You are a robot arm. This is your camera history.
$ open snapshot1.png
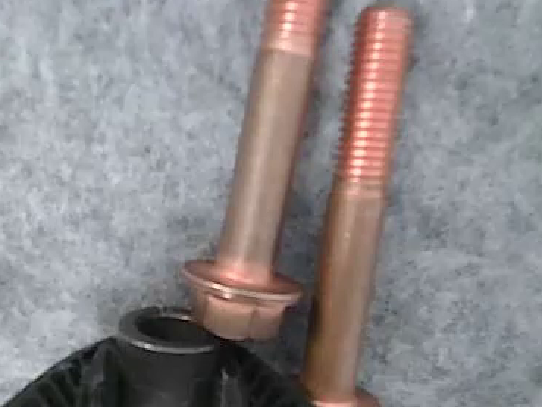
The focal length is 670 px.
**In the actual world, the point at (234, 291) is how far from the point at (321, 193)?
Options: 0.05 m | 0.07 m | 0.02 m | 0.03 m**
0.03 m

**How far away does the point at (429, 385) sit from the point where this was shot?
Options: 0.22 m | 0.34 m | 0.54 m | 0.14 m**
0.14 m

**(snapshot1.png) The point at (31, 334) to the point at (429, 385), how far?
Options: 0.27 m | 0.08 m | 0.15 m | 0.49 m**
0.08 m

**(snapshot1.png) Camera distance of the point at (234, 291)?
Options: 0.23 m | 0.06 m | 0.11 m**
0.11 m

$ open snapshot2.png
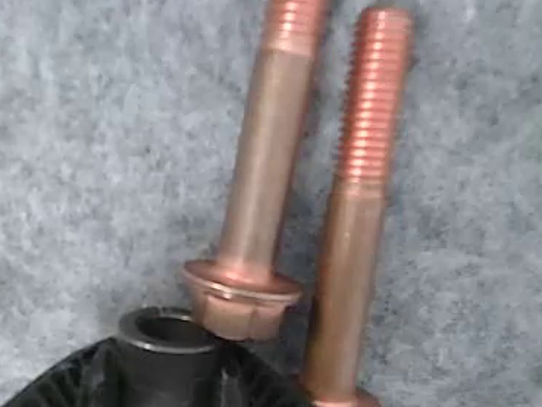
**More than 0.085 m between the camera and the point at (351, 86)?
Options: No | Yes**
Yes

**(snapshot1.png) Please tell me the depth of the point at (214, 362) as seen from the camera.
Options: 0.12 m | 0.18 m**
0.12 m

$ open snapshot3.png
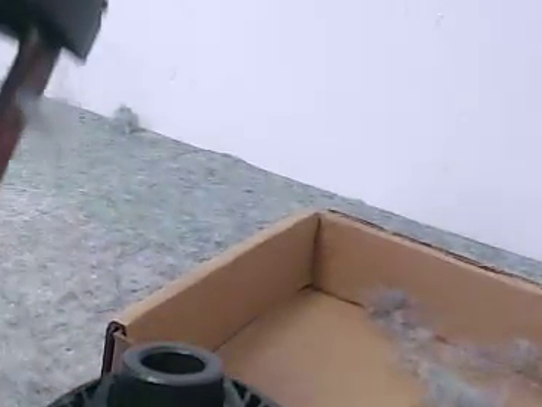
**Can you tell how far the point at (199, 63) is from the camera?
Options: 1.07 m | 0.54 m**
0.54 m

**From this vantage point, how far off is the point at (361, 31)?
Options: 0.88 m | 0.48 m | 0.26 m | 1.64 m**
0.48 m

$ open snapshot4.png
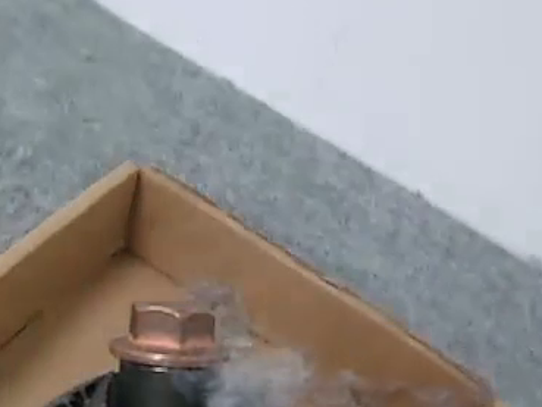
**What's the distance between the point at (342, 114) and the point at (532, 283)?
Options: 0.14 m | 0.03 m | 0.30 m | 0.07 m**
0.14 m

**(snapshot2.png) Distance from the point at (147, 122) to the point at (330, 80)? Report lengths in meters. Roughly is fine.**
0.04 m

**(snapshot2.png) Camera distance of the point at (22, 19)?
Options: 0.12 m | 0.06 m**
0.12 m

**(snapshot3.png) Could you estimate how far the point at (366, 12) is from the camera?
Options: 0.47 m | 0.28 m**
0.47 m

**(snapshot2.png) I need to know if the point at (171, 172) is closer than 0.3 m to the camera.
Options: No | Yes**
Yes

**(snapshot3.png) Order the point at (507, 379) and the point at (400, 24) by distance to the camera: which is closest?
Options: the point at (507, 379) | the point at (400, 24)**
the point at (507, 379)

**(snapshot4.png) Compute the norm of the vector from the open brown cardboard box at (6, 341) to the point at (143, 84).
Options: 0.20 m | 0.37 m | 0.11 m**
0.20 m

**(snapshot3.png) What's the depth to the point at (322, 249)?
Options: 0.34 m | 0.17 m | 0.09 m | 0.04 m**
0.34 m

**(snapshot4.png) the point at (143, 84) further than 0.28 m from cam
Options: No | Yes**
Yes

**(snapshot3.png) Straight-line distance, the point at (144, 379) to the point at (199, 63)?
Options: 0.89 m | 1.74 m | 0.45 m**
0.45 m

